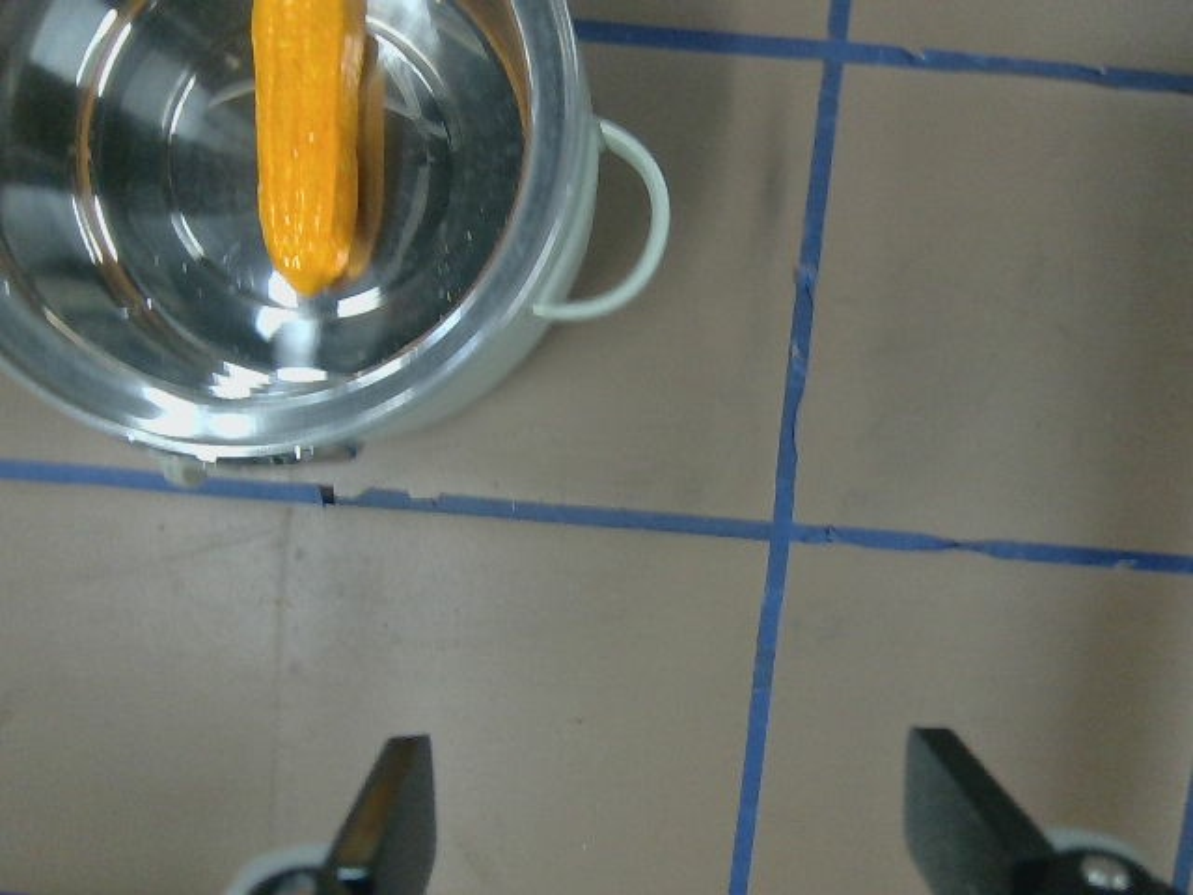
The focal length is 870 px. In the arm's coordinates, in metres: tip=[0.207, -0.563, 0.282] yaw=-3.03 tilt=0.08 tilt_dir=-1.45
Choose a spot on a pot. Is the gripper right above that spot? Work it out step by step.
Pot: at (438, 345)
Going straight down, the gripper lands at: (626, 542)
Gap right in the image ≈ -0.065 m
Gap up in the image ≈ 0.090 m
Image right, in the arm's axes = (cos(yaw), sin(yaw)) = (cos(-3.03), sin(-3.03)) = (-0.994, -0.111)
Image up, in the arm's axes = (-sin(yaw), cos(yaw)) = (0.111, -0.994)
Move = gap right * image right + gap up * image up = -0.065 * (-0.994, -0.111) + 0.090 * (0.111, -0.994) = (0.075, -0.082) m
New position = tip + move = (0.207, -0.563) + (0.075, -0.082) = (0.282, -0.645) m
Length of the move = sqrt(0.075^2 + (-0.082)^2) = 0.111 m
Lined up (within 0.02 m)? 0.111 >= 0.02, so no
